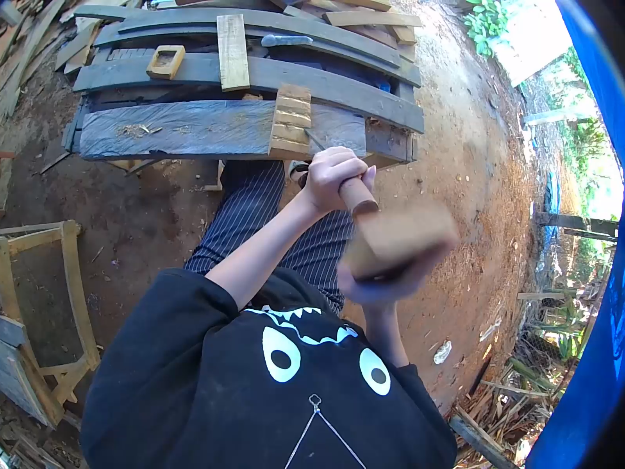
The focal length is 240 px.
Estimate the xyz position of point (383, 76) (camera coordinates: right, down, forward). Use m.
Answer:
(0.220, -0.452, 0.564)

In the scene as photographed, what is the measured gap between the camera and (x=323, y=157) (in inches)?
10.74

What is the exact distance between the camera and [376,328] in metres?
0.30

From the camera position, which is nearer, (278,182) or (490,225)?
(278,182)

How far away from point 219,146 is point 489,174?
2265mm

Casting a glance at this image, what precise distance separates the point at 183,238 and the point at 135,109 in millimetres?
752

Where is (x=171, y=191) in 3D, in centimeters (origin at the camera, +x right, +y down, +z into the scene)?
(-65.0, -20.9, 97.1)

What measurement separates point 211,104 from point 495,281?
271.8cm

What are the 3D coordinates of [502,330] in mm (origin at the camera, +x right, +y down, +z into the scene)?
(2500, 1185, 2170)

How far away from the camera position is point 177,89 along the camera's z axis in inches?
16.59

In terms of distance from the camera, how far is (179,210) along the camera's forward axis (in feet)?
3.24

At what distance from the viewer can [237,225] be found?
1.532 ft

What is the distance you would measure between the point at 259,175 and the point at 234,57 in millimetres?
275

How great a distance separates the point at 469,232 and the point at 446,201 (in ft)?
1.38

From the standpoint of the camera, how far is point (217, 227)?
471mm

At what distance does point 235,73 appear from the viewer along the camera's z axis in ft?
1.28

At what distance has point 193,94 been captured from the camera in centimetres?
45.1

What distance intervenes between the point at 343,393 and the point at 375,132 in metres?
0.60

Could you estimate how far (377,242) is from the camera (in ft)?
0.52
